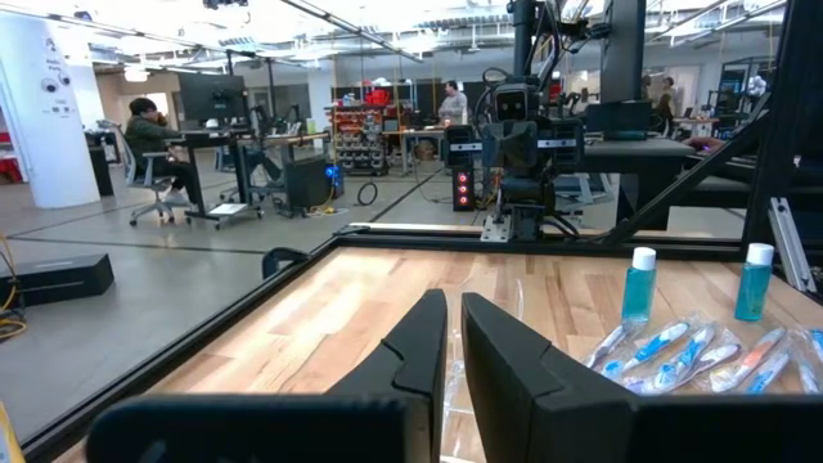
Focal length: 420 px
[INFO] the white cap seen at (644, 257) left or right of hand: Right
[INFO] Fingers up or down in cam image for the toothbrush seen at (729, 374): Down
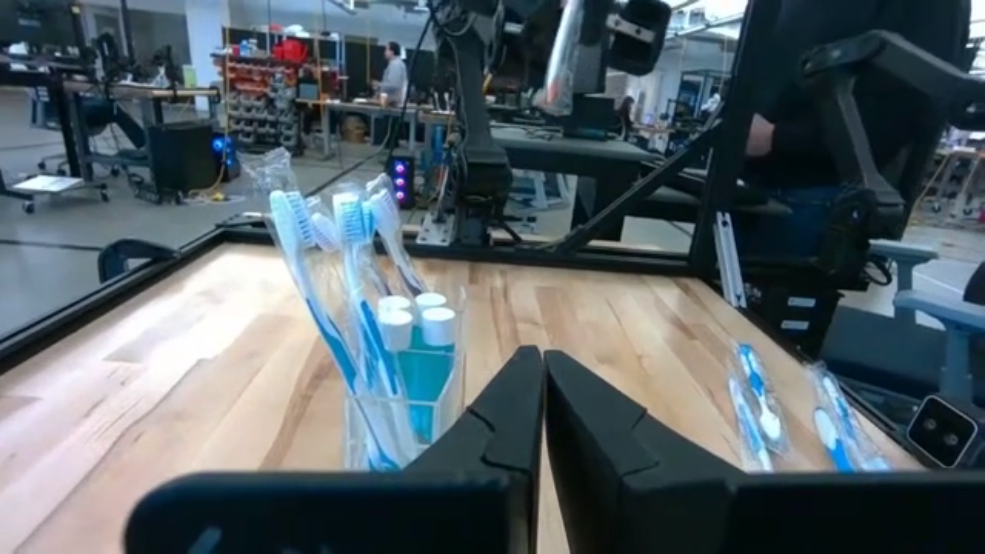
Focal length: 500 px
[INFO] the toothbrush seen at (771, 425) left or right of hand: Right
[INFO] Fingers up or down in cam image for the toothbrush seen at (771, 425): Down
